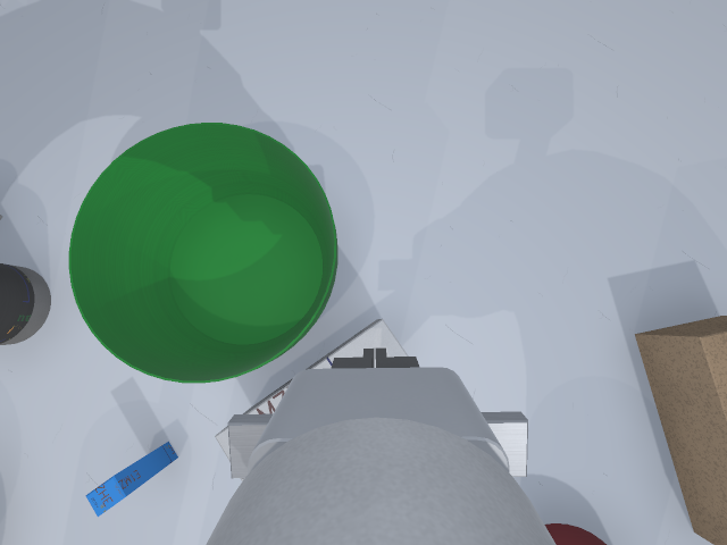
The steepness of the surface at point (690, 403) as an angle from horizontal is 90°.
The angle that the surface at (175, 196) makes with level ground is 74°.
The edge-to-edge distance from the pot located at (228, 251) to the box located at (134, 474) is 6.9 cm.
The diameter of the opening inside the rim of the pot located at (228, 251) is 15.1 cm.
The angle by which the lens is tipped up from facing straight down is 8°.
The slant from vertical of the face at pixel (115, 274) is 7°.
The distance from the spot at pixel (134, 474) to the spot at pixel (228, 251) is 16.2 cm.
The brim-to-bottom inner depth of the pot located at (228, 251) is 8.0 cm.
